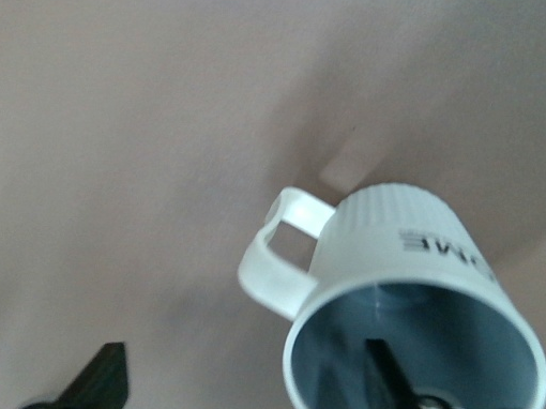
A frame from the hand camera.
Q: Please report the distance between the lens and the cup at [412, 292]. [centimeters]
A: 22.4 centimeters
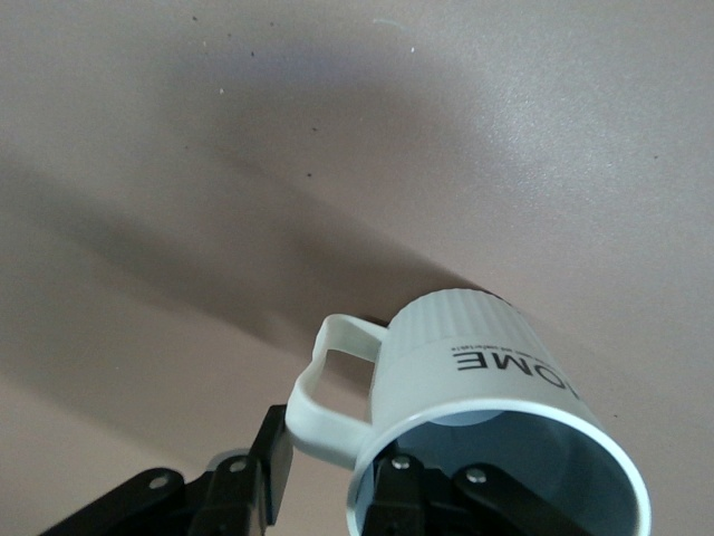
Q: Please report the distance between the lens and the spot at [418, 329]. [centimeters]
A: 16.9 centimeters
